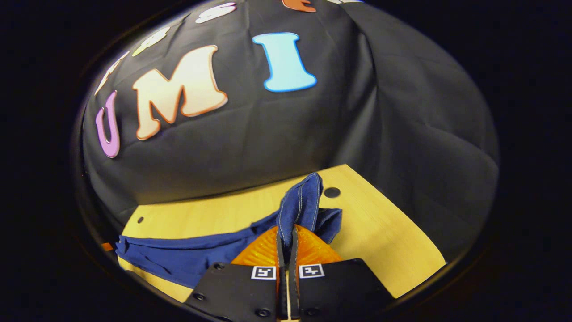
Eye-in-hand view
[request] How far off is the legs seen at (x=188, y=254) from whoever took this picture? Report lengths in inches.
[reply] I'd estimate 10.2 in.
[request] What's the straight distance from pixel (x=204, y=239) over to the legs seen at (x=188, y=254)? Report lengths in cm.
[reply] I get 7.1 cm.
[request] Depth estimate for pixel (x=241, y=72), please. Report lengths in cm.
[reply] About 34.0 cm from the camera.
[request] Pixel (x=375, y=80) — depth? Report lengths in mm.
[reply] 470 mm.
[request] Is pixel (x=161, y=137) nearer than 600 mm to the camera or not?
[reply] yes
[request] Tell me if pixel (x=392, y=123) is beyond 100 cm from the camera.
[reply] no
